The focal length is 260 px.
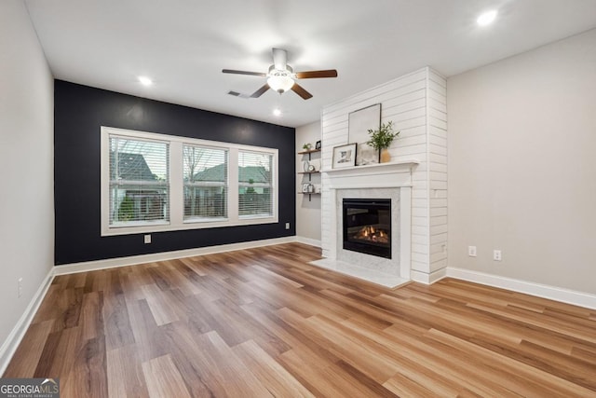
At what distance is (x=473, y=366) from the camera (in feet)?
5.51

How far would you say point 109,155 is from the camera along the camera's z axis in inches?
160

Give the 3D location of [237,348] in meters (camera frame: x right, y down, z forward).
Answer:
(-0.44, 1.10, 1.90)

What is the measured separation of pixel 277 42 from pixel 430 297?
128 inches

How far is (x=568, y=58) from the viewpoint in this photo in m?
2.67

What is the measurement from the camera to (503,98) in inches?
122

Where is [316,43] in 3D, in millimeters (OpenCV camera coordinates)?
(197, -1688, 2805)

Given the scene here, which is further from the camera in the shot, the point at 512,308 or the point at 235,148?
the point at 235,148

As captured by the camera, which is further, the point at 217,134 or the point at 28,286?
the point at 217,134

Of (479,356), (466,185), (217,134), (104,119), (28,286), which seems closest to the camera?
(479,356)

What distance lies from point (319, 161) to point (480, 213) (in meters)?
3.18

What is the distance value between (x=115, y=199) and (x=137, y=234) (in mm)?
640

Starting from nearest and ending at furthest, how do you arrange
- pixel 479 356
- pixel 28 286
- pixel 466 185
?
pixel 479 356
pixel 28 286
pixel 466 185

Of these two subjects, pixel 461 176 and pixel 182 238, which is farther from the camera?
pixel 182 238

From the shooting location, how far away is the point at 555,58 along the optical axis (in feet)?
9.02

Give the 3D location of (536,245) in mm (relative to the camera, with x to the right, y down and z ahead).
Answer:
(2640, 515, 2855)

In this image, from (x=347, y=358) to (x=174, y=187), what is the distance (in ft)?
13.2

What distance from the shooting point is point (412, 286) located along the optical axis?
3188 mm

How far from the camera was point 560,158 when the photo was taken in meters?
2.71

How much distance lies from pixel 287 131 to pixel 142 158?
314 cm

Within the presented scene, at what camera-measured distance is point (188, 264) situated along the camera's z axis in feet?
13.8

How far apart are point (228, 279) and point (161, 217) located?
1982 mm

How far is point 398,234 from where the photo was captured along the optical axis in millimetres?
3564
